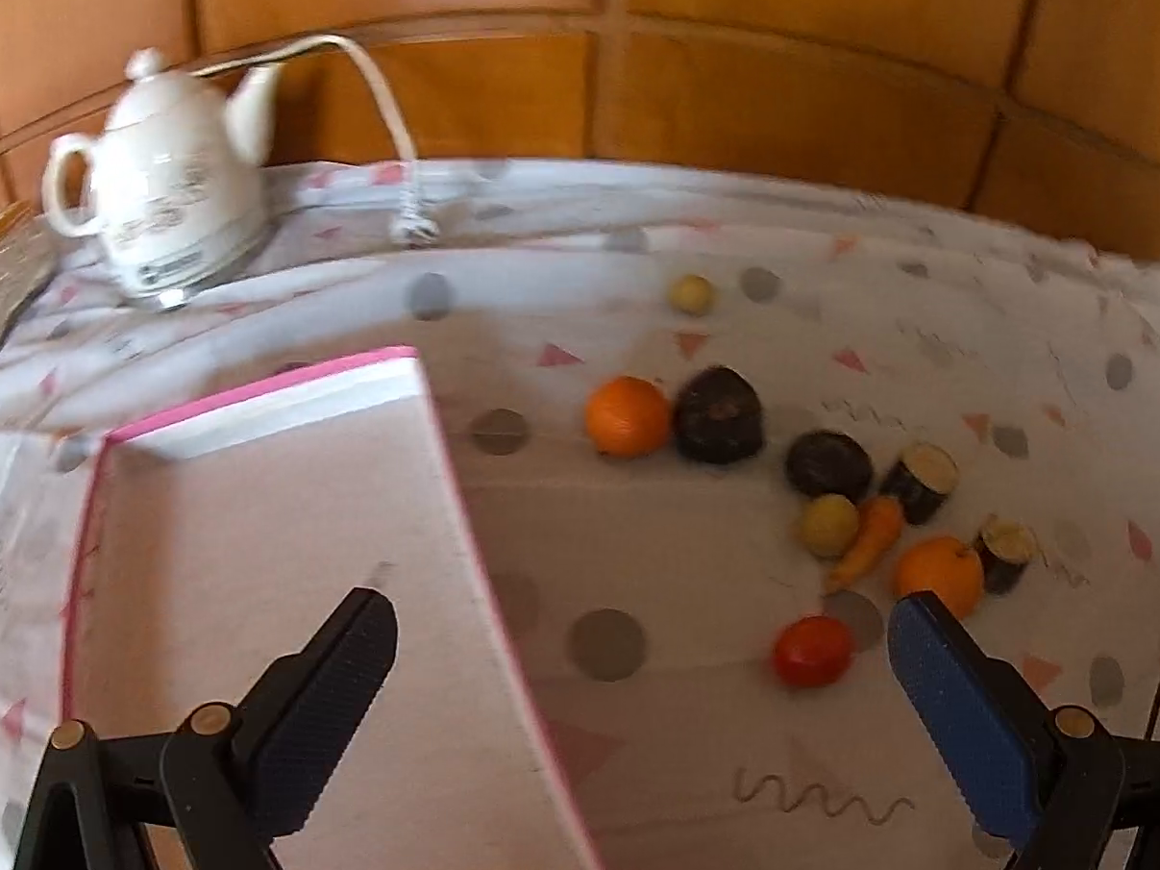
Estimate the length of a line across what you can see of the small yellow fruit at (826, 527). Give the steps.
Actual size ≈ 2.8 cm
Edge pixels: (812, 552), (845, 497)
Size in pixels = √((845 − 812)² + (552 − 497)²) = 64 px
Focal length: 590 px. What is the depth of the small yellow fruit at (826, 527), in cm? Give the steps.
Depth = focal length × actual size ÷ size in pixels = 590 × 2.8 ÷ 64 = 25.8 cm
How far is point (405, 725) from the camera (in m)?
0.18
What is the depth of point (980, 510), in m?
0.28
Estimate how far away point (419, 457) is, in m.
0.26
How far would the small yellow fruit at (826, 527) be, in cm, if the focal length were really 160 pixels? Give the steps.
Depth = focal length × actual size ÷ size in pixels = 160 × 2.8 ÷ 64 = 7.0 cm
